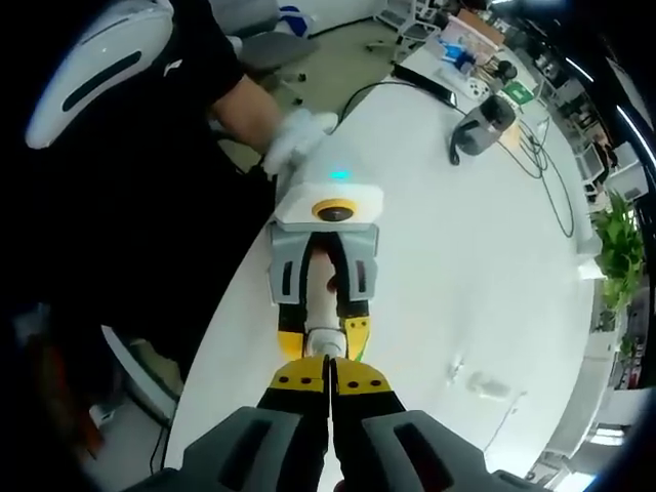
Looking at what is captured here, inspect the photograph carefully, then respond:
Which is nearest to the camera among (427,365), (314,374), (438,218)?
(314,374)

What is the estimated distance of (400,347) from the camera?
0.248 meters

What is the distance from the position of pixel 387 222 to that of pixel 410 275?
7.4 cm

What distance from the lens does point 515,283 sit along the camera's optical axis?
307mm

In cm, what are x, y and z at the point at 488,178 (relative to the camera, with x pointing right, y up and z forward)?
(30.1, 14.9, 34.0)

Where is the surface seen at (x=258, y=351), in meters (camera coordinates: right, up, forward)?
(-0.089, -0.111, 0.218)

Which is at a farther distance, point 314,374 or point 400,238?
point 400,238

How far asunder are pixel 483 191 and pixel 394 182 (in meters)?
0.196

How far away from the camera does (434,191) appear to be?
11.86 inches

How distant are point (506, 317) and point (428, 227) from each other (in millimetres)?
230

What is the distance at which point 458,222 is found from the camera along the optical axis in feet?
0.983

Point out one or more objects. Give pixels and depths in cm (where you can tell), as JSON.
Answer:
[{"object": "cover", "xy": [484, 384], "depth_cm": 18.9}, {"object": "plant", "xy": [620, 241]}]

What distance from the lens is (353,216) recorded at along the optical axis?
5.73 inches

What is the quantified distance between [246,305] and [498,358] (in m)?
0.410

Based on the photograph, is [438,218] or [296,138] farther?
[438,218]

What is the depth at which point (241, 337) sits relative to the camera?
217 mm

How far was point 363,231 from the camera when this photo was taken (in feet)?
0.588

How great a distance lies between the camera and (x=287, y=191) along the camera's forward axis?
11.9cm
